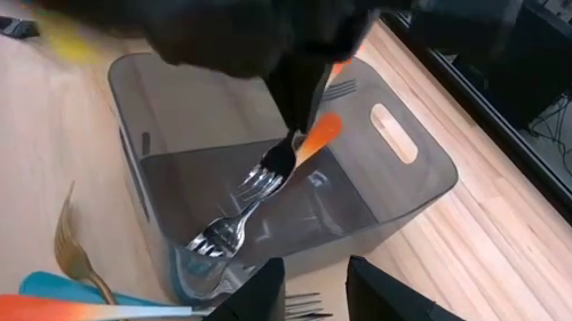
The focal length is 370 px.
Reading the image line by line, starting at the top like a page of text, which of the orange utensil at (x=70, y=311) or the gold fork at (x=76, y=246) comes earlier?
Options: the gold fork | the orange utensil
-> the gold fork
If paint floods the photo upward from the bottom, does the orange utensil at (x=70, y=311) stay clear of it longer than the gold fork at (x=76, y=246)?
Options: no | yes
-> no
